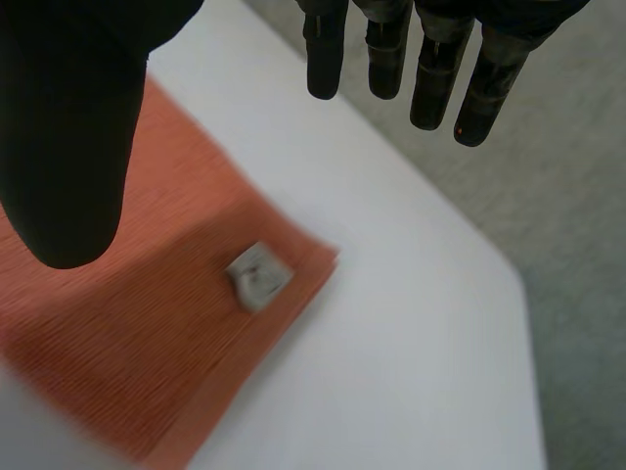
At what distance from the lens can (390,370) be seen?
11.15 inches

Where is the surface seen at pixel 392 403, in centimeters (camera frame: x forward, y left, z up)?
(26.4, -5.7, -11.8)

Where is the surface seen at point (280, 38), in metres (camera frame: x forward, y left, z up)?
(0.622, 0.048, 0.313)

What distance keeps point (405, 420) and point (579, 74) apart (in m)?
0.495

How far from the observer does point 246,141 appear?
0.370 meters

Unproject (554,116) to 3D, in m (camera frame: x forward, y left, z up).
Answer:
(0.523, -0.335, 0.159)

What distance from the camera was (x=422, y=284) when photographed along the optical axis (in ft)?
1.280

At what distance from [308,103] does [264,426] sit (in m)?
0.426

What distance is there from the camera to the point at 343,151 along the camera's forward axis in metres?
0.493

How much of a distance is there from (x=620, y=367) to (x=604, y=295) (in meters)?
0.139

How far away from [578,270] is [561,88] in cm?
27.5

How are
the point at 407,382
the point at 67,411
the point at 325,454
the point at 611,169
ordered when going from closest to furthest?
the point at 67,411 < the point at 325,454 < the point at 407,382 < the point at 611,169

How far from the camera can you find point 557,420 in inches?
27.85

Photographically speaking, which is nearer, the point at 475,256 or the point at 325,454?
the point at 325,454

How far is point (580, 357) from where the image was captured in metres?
0.642

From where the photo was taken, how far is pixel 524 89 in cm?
52.5

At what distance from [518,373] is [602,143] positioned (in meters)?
0.334

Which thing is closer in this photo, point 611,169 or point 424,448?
point 424,448

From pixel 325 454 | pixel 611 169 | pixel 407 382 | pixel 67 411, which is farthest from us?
pixel 611 169

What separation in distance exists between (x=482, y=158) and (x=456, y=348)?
337mm

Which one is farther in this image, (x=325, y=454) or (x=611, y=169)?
(x=611, y=169)

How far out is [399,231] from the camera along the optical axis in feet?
1.436

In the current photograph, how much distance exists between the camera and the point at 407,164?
0.614 metres
